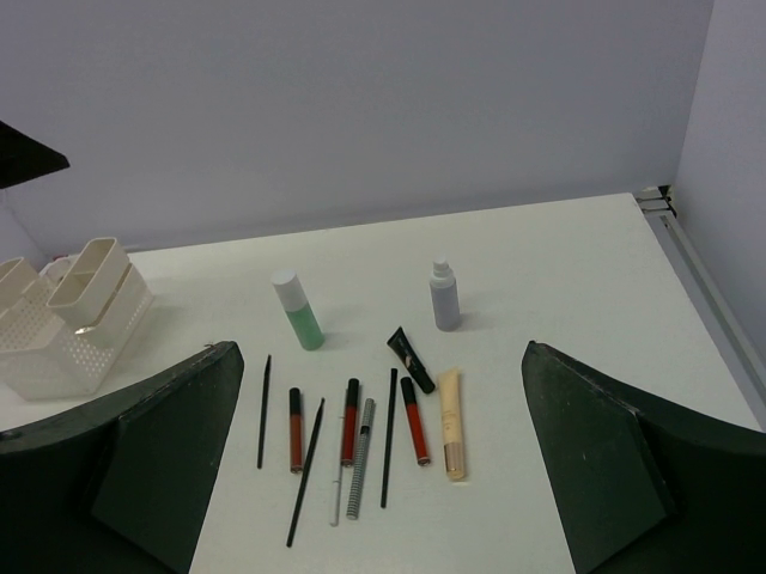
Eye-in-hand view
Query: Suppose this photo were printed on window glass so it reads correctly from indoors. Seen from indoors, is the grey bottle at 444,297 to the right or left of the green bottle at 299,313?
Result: right
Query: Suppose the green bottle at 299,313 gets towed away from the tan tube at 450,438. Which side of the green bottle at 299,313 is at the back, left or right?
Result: right
